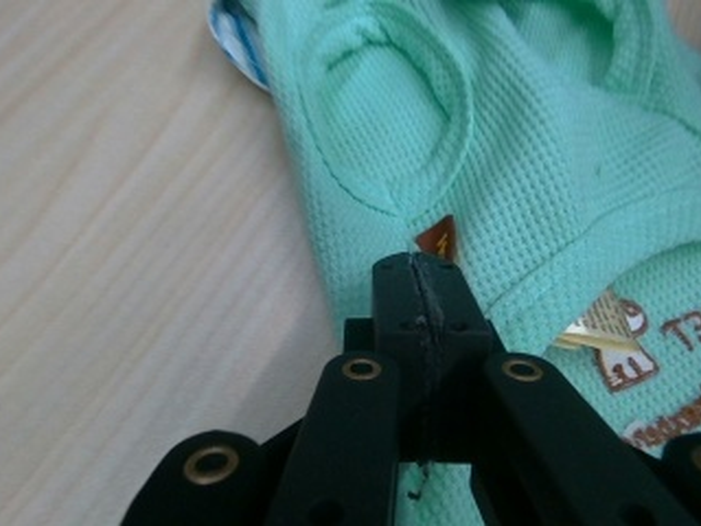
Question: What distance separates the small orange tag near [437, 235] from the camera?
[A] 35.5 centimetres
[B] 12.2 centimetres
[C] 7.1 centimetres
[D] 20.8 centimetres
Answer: B

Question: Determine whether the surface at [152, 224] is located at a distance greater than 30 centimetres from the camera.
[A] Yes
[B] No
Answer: B

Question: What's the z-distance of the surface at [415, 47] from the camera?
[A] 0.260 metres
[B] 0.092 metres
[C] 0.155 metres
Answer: C

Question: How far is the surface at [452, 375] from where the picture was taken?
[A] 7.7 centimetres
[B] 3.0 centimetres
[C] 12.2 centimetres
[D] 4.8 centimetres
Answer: A

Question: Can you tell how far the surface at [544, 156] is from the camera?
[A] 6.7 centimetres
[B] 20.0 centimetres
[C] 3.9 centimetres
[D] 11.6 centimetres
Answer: D

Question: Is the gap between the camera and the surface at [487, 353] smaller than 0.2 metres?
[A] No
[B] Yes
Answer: B

